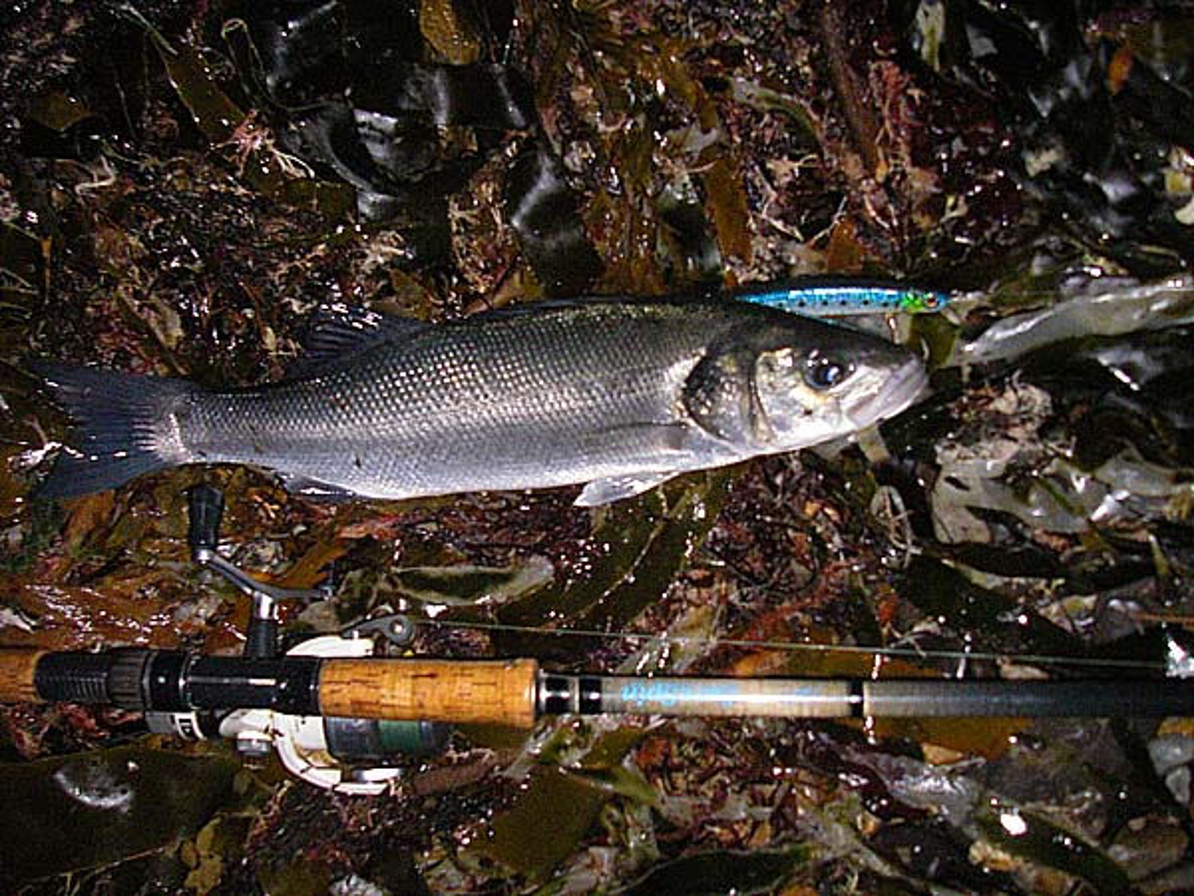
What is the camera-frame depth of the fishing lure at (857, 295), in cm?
74.5
